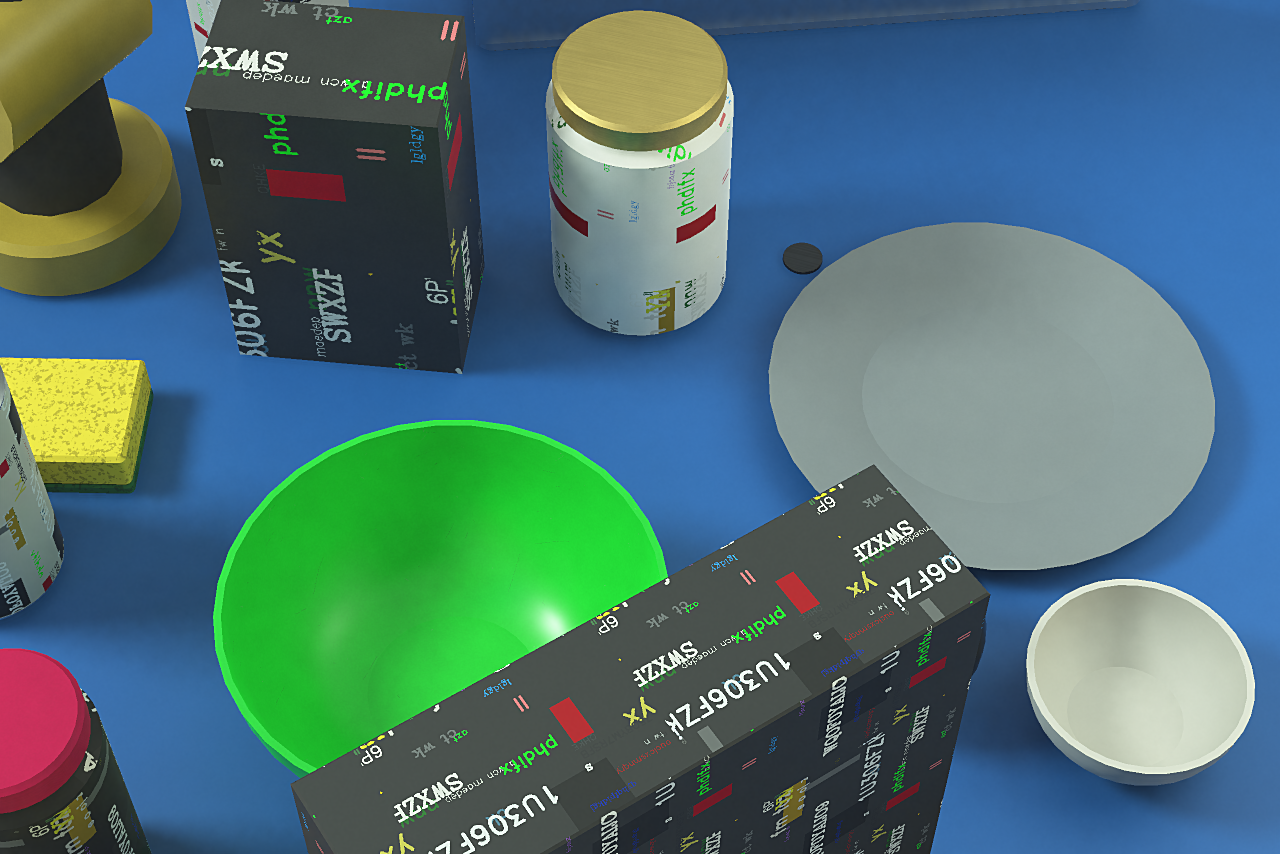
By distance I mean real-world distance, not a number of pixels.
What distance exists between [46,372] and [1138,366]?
497 millimetres

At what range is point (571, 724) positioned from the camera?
1.957 feet

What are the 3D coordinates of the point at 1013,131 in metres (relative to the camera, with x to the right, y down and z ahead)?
(0.190, -0.150, 1.122)

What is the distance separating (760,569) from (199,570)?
40.1 centimetres

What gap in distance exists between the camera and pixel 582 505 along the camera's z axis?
918 millimetres

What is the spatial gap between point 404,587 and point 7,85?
0.896 feet

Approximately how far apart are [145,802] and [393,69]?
0.317 m

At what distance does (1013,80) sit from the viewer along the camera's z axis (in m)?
1.145

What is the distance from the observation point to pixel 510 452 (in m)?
0.922

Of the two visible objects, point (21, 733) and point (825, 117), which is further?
point (825, 117)

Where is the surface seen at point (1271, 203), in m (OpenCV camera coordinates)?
(0.313, -0.111, 1.092)

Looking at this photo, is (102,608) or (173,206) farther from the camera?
(173,206)

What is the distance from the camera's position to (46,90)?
0.959m

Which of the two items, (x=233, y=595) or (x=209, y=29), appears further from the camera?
(x=209, y=29)

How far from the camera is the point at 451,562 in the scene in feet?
3.097

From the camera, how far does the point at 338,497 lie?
921mm

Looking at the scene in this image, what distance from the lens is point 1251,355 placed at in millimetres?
1032
